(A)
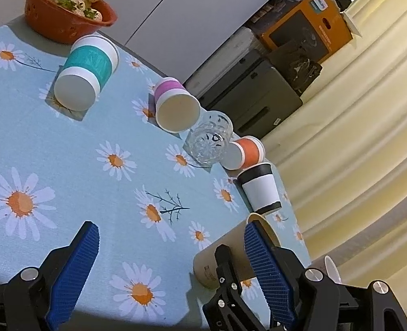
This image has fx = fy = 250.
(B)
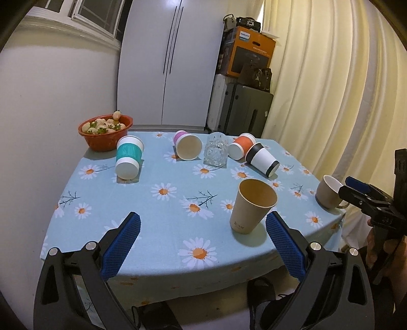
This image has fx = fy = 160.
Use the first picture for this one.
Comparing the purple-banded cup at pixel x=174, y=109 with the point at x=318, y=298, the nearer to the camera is the point at x=318, y=298.
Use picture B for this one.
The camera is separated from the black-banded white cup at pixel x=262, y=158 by seventeen inches.
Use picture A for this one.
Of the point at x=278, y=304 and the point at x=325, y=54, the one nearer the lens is the point at x=278, y=304.
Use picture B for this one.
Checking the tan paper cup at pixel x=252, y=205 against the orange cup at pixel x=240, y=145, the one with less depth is the tan paper cup.
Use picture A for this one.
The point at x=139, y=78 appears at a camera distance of eighteen inches.
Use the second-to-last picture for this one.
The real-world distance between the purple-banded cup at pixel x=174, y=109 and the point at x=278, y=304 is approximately fourteen inches.
